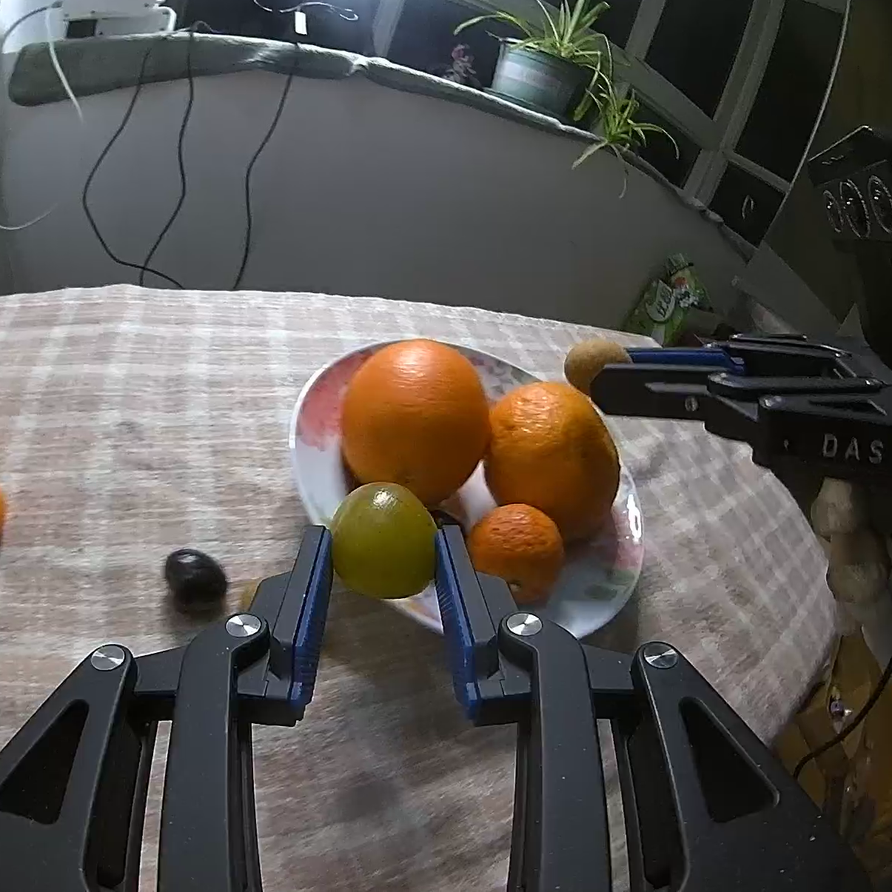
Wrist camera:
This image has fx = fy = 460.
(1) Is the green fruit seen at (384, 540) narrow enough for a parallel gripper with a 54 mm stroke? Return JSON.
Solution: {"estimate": true}
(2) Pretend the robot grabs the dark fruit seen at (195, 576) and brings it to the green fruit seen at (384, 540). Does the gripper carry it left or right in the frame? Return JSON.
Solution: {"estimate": "right"}
